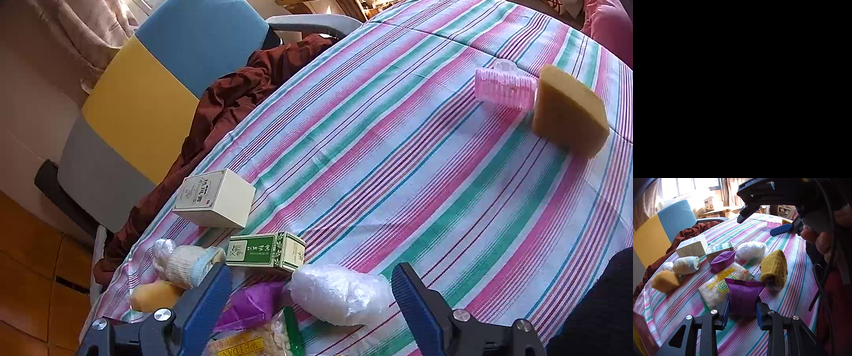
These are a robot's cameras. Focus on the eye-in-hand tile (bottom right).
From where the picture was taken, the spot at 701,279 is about 18 centimetres away.
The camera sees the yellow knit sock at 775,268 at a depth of 11 centimetres.
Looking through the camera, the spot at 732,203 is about 112 centimetres away.
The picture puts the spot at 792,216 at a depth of 138 centimetres.
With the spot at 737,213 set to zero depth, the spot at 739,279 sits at -76 centimetres.
